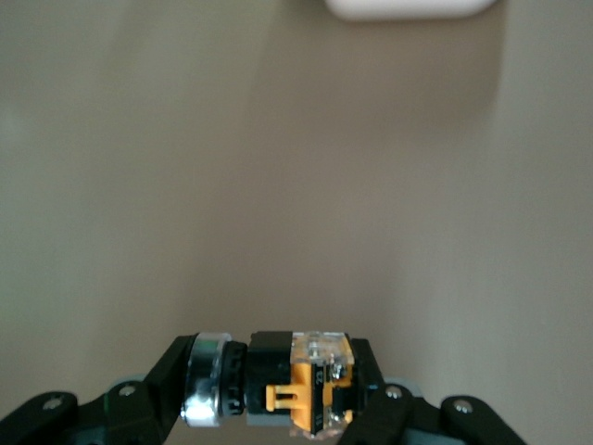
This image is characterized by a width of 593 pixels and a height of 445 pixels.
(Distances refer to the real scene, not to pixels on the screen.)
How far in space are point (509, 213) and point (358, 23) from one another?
261 millimetres

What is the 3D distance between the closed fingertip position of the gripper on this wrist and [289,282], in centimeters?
16.8

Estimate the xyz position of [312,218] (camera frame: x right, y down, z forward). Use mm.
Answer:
(13, -5, 344)

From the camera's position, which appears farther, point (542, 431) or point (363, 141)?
point (363, 141)

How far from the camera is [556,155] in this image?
306 mm

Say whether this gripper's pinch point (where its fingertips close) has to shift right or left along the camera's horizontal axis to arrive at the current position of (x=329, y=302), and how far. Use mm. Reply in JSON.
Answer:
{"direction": "right", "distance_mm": 38}

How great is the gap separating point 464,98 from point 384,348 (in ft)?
0.800

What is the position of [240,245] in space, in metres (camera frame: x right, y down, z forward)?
(-0.058, 0.021, 0.355)

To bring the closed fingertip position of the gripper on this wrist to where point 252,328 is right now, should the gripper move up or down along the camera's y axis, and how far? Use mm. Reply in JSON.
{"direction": "down", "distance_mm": 36}

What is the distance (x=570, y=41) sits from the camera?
33.3cm

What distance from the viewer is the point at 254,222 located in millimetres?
358

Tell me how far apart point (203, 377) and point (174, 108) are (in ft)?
1.214

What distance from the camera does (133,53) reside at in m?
0.473

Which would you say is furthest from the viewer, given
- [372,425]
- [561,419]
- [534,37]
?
[534,37]

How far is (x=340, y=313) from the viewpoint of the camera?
313 millimetres

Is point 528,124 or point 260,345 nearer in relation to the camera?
point 260,345

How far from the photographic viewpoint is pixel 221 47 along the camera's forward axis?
0.436 meters

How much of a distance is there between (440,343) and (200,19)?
46.7cm

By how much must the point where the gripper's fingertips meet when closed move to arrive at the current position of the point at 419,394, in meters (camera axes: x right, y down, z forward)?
(0.104, 0.072, 0.111)

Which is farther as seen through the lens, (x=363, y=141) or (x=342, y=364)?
(x=363, y=141)

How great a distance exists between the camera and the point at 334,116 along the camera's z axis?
1.215 feet

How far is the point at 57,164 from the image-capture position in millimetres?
448

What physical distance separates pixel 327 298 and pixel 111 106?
36.8 centimetres

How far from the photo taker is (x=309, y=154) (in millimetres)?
365

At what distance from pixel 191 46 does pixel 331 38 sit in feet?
0.589

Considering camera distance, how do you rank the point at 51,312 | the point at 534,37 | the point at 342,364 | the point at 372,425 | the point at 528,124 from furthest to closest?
the point at 51,312, the point at 534,37, the point at 528,124, the point at 342,364, the point at 372,425

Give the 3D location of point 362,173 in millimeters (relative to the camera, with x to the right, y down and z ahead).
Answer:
(61, -48, 345)
